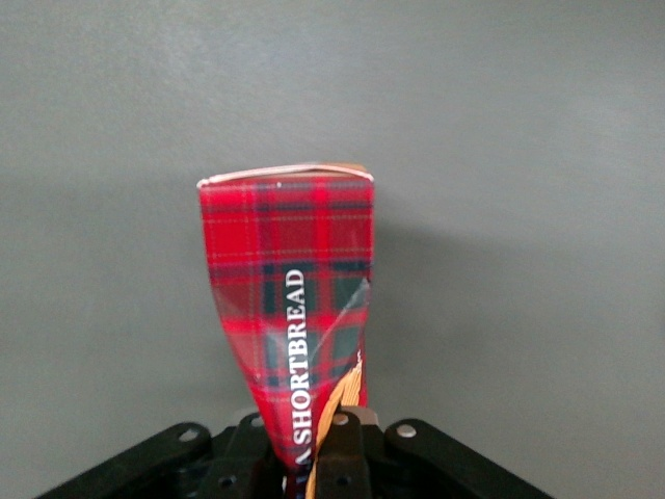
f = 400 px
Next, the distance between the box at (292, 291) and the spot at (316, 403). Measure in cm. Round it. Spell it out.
three centimetres

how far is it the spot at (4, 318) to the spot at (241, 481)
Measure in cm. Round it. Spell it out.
twenty-four centimetres

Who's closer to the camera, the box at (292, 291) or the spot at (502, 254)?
the box at (292, 291)

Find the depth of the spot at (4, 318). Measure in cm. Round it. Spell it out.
twenty-four centimetres

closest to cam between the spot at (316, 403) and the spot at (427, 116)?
the spot at (316, 403)

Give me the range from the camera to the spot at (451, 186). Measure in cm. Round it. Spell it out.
twenty-four centimetres

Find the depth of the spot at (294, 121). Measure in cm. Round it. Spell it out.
twenty-two centimetres

